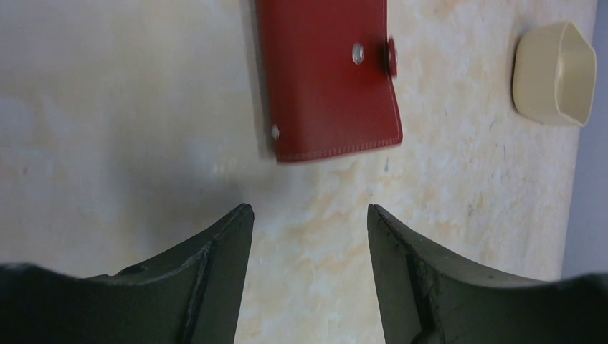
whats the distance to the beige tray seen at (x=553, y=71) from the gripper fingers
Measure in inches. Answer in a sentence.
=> The separation between the fingertips and the beige tray measures 12.9 inches.
